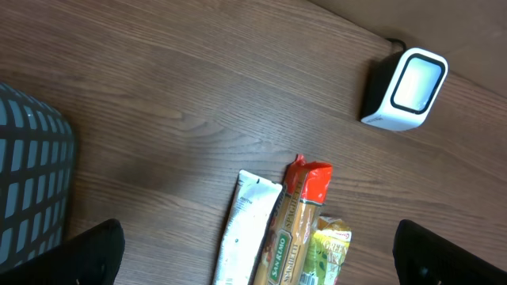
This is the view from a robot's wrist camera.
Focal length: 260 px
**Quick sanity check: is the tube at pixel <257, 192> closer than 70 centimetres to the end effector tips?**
yes

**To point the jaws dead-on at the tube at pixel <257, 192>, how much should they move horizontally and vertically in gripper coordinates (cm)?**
Move 0.4 centimetres to the right and 15.9 centimetres down.

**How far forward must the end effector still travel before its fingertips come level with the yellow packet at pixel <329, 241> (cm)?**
Estimated 23.2 centimetres.

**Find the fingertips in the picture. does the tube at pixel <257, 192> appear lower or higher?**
In the picture, the tube at pixel <257, 192> appears higher than the fingertips.

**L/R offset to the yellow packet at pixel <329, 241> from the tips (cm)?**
Maybe 12.1 centimetres to the right.

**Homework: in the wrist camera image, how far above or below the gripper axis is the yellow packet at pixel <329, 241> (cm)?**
Nudge it 25.3 centimetres down.

